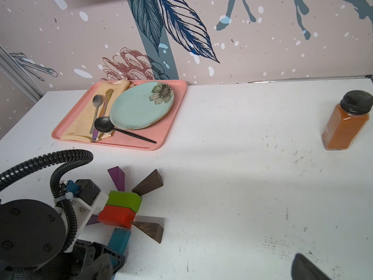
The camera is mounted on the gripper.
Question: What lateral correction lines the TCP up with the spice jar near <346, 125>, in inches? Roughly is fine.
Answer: 10 inches right to line up with the spice jar near <346, 125>.

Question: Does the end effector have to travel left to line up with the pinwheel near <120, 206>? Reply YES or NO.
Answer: YES

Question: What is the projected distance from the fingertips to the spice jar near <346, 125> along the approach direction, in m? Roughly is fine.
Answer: The spice jar near <346, 125>: 0.25 metres.

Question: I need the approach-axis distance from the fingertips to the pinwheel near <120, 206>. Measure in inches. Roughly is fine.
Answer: Around 8 inches forward.

